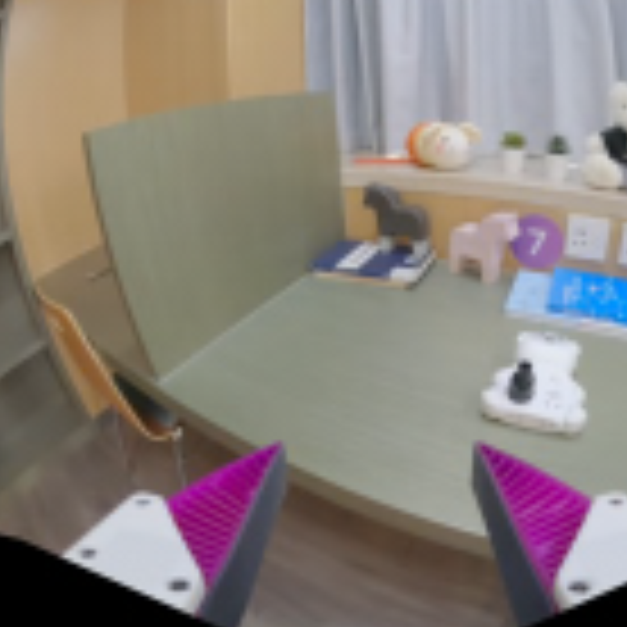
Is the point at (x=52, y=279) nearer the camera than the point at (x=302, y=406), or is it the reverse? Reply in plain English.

Of the point at (x=52, y=279) and the point at (x=302, y=406), the lower depth value goes to the point at (x=302, y=406).

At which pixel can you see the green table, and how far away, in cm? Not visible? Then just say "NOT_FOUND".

(x=411, y=402), 49.3 cm

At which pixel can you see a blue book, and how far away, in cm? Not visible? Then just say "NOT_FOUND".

(x=592, y=302), 56.4 cm

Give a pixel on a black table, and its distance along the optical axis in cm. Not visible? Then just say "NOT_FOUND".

NOT_FOUND

